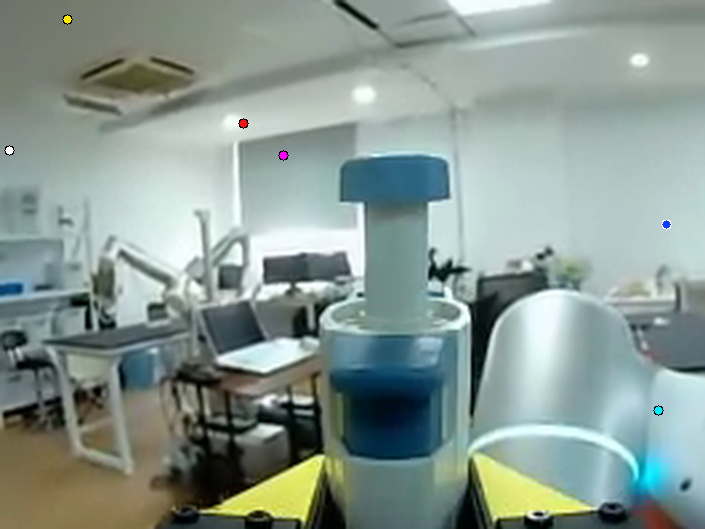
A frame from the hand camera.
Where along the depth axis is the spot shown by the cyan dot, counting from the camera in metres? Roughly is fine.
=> Around 0.3 meters.
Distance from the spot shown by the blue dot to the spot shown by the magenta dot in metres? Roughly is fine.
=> Around 4.1 meters.
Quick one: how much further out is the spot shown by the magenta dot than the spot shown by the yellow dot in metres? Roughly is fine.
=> Around 3.4 meters.
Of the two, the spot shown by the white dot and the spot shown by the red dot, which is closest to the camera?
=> The spot shown by the white dot.
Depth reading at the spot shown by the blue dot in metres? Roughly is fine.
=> Around 4.5 meters.
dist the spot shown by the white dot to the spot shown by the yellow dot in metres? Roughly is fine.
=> Around 2.0 meters.
